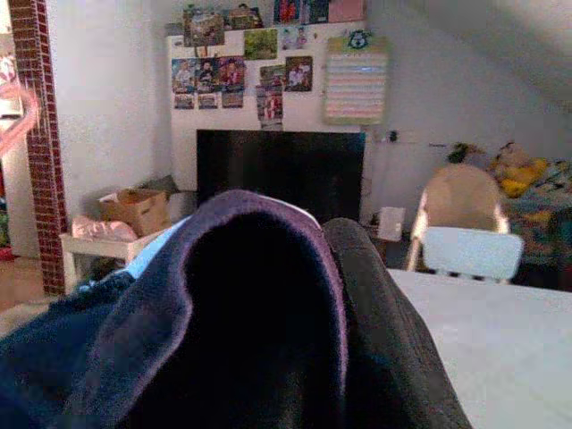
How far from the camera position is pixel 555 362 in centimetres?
43.3

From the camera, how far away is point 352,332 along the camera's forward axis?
0.202 feet

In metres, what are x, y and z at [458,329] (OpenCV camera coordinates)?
(0.241, 0.166, 0.504)

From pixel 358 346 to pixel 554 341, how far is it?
56.3cm

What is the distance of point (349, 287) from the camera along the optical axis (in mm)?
69

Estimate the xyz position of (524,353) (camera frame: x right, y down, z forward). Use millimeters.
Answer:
(297, 179, 451)

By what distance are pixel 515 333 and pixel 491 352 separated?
0.260 feet

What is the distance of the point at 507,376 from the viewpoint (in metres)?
0.404

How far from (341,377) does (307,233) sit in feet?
0.081

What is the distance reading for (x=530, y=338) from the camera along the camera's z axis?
1.597 feet

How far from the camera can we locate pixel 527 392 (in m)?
0.379

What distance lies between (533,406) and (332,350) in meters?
0.416

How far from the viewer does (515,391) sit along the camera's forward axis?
380 mm

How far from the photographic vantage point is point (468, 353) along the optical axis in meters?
0.448
